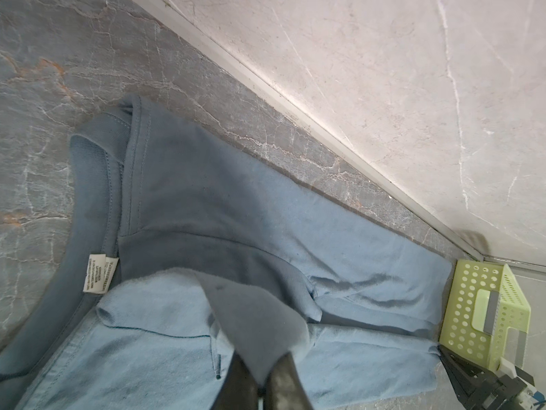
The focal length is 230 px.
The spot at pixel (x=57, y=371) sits 154 mm from the camera.
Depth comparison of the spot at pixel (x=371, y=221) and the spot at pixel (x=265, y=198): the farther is the spot at pixel (x=371, y=221).
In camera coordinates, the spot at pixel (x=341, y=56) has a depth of 212 mm.
